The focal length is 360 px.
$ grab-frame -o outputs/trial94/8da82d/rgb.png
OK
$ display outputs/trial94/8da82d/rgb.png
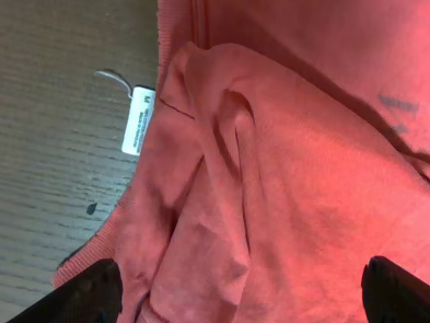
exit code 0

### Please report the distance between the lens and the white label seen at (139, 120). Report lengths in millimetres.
171

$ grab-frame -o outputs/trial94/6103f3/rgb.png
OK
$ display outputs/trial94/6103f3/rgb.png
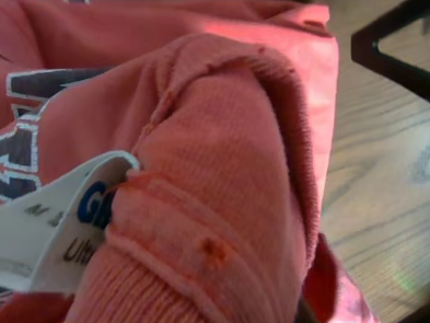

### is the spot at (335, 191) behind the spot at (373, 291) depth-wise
No

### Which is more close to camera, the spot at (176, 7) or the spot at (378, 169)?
spot at (176, 7)

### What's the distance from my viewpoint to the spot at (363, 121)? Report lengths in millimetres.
251

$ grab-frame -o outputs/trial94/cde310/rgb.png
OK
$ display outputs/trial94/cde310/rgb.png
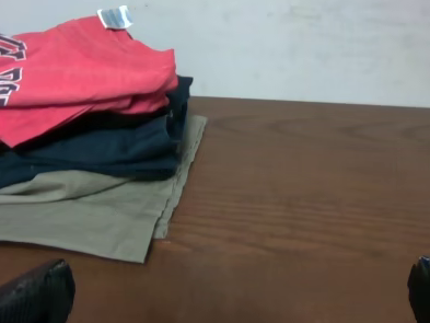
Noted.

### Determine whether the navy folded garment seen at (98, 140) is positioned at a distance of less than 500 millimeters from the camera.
Yes

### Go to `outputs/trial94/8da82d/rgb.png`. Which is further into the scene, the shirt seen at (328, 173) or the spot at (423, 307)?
shirt seen at (328, 173)

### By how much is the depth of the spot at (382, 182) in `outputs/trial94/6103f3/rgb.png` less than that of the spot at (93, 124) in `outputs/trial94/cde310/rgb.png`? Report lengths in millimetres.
78

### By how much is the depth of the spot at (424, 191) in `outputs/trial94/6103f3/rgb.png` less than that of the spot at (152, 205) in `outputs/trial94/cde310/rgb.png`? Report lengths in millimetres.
57

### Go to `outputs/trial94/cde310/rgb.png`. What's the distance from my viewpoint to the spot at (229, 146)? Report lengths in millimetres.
472

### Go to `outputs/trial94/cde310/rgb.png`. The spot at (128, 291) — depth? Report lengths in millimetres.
285

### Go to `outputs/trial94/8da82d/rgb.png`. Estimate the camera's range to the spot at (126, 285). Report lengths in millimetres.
177

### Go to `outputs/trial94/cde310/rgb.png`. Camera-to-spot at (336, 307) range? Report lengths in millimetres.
272

